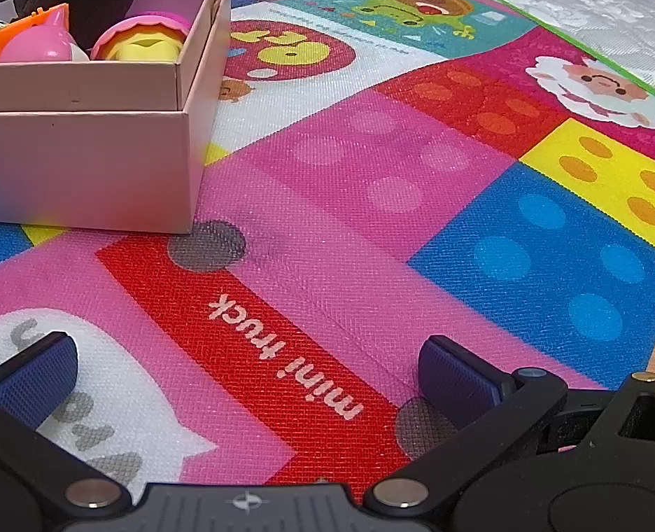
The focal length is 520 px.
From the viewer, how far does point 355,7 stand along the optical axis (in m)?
0.42

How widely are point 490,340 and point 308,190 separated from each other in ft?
0.31

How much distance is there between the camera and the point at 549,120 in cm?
28.7

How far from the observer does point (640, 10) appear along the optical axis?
2.315 ft

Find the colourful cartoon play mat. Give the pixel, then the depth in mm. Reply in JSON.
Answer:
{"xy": [449, 199], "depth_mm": 213}

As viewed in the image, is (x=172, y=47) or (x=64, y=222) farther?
(x=172, y=47)

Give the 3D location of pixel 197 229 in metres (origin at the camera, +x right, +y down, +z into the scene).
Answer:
(-0.047, -0.013, 0.184)

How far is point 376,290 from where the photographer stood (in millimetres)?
170

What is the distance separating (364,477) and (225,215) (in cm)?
11.0

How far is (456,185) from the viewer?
8.70 inches

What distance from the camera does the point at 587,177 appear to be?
0.794 feet

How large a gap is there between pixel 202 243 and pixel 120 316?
4.2 cm

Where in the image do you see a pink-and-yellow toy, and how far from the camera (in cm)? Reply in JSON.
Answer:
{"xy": [141, 43], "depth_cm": 20.2}

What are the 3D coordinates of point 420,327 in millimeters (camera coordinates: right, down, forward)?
(29, 19, 160)

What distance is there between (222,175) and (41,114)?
0.08 meters

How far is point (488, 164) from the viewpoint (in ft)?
0.78

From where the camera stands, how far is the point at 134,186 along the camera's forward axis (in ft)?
0.55

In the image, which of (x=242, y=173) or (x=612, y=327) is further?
(x=242, y=173)

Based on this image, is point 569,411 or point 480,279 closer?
point 569,411
